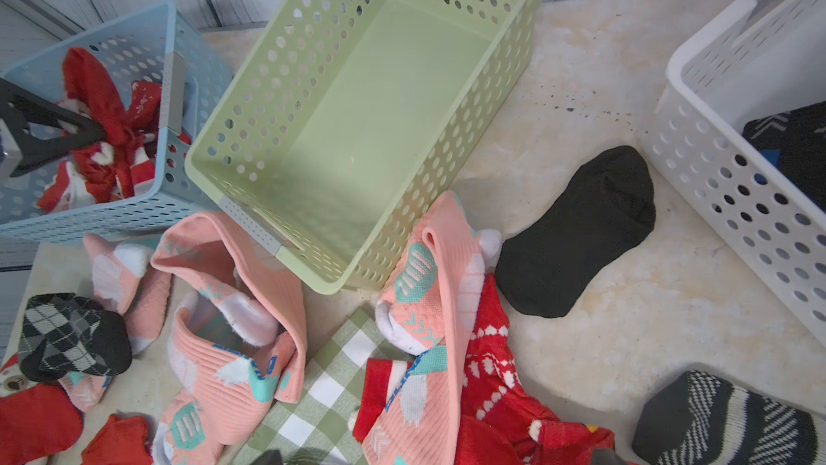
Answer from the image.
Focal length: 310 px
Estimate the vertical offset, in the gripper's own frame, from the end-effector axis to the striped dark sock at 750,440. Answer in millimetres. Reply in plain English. In the tool frame, the vertical correction needed to align with the striped dark sock at 750,440 is 100 millimetres down.
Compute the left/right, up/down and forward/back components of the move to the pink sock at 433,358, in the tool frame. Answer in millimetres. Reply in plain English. The hand-frame displacement from the fingertips to the pink sock at 433,358 is 6 millimetres to the left, 84 millimetres down and 142 millimetres forward.
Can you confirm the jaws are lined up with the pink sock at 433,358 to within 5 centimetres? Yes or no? No.
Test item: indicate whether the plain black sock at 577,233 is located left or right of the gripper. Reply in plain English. Relative to my fingers, the plain black sock at 577,233 is on my right.
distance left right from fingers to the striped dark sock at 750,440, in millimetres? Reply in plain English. Seen from the wrist camera, the striped dark sock at 750,440 is offset from the fingertips by 213 millimetres to the right.
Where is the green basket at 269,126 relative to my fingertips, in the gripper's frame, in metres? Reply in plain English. In gripper coordinates, the offset from the fingertips to the green basket at 269,126 is 0.175 metres to the left, 0.075 metres up and 0.283 metres forward.
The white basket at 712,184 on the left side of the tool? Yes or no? No.
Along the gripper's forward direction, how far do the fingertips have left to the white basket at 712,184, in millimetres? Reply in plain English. The forward offset of the white basket at 712,184 from the gripper's fingertips along the tool axis is 161 millimetres.
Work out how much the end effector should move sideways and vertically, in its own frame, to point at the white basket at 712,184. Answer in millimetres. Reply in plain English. The alignment correction needed for the white basket at 712,184 in gripper coordinates is 190 millimetres to the right and 45 millimetres up.
